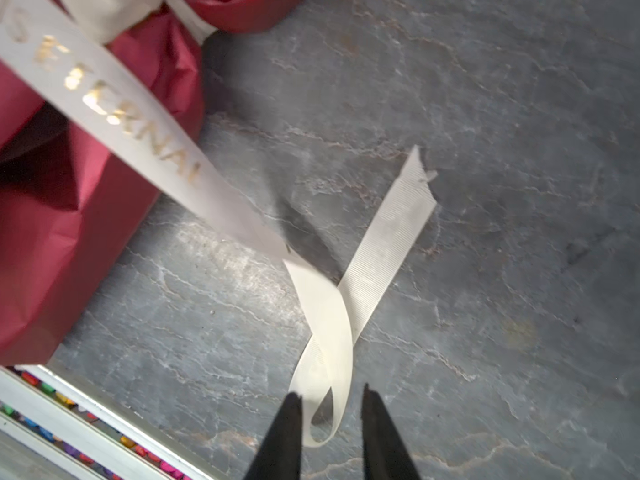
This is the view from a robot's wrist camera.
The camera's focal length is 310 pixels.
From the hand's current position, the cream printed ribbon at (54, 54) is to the left.
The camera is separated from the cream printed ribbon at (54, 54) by 77mm.
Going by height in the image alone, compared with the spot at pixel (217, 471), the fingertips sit higher.
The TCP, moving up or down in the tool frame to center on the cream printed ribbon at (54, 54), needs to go 90mm up.
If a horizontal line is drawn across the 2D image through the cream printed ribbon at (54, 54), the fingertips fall below it.
